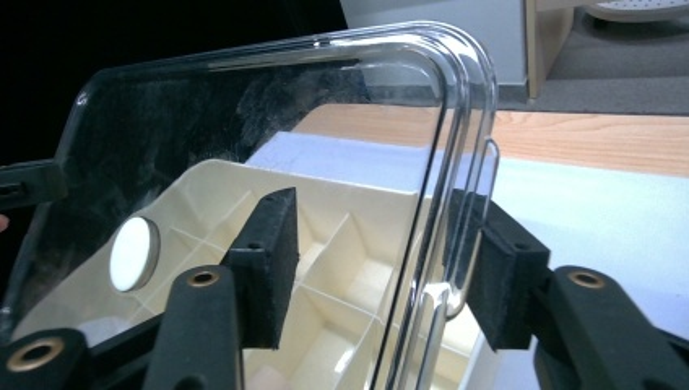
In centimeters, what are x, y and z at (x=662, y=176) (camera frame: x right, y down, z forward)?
(22.0, -1.3, 24.1)

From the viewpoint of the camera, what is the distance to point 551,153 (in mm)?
313

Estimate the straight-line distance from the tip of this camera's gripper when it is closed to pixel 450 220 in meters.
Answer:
0.035

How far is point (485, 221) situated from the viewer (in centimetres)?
8.0

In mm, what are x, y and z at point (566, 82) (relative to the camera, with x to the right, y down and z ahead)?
(837, -424, 1316)

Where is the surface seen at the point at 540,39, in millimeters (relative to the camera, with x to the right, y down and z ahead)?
(686, -540, 1220)

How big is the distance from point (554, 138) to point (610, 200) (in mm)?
101

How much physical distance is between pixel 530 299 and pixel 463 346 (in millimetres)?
155

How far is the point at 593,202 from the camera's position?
245mm

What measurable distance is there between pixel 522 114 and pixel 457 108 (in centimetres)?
33.0

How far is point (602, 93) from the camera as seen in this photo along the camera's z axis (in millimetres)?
1204

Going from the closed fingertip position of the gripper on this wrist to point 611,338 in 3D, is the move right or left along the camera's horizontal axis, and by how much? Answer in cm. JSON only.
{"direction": "right", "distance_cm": 3.0}

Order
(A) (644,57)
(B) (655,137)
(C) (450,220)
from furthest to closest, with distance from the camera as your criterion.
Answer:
(A) (644,57) → (B) (655,137) → (C) (450,220)

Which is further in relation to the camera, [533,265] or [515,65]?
[515,65]

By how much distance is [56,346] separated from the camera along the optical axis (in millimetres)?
50

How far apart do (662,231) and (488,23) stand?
3.931 feet

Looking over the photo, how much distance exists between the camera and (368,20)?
1.420m

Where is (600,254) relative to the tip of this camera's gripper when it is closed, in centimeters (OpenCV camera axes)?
(15.1, 3.0, 10.5)

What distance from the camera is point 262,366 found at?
20.8 centimetres

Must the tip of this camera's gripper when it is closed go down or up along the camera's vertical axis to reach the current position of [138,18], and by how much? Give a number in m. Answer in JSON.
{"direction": "up", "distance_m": 0.432}

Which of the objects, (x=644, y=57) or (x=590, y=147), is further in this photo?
(x=644, y=57)

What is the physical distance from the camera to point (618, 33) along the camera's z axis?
1416mm

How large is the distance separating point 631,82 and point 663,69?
0.342ft

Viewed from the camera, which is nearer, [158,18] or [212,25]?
[158,18]

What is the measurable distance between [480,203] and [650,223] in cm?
21.5

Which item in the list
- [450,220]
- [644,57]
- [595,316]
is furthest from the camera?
[644,57]

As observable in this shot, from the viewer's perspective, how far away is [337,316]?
0.222 m
